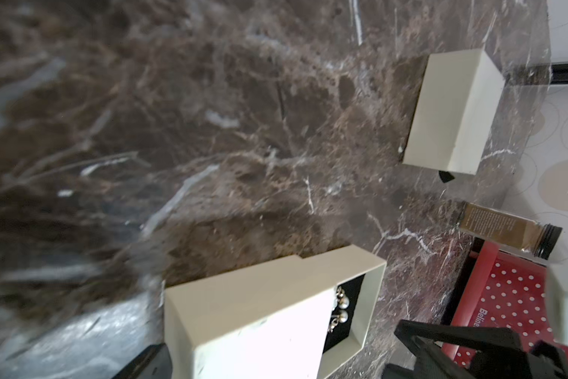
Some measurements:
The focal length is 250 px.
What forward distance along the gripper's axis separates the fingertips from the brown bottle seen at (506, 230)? Roughly 23.3 cm.
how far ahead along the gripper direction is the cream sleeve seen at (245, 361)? Roughly 0.7 cm.
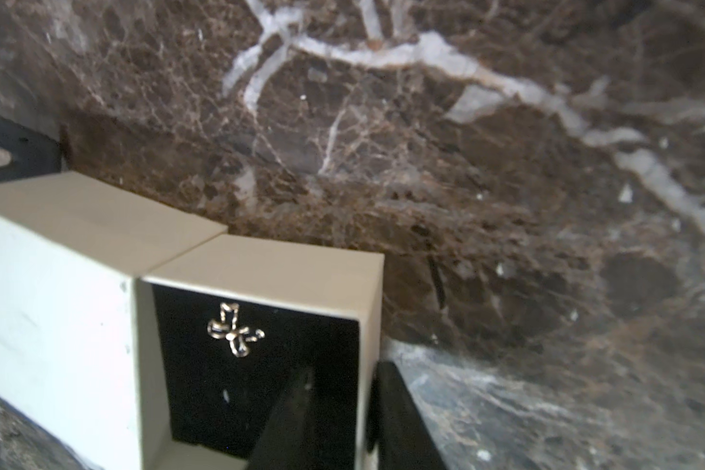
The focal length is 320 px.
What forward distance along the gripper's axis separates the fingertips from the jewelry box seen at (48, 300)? Roughly 1.1 cm.
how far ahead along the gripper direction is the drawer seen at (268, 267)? Roughly 1.1 cm.
